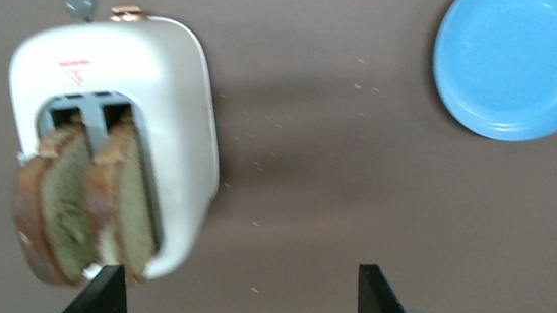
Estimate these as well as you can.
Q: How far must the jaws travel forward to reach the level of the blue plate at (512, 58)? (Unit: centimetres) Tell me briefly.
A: 28.7 centimeters in the pointing direction.
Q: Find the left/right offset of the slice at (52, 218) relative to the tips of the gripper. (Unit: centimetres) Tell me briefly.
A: From here, 13.5 centimeters to the left.
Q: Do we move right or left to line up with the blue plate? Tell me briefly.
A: Going by the photo, right.
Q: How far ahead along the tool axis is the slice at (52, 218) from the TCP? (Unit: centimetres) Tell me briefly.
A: 9.7 centimeters more.
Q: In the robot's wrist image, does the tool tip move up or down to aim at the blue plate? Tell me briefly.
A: In the picture, up.
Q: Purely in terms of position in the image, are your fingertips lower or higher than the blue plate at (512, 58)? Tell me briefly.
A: In the image, the fingertips appear lower than the blue plate at (512, 58).
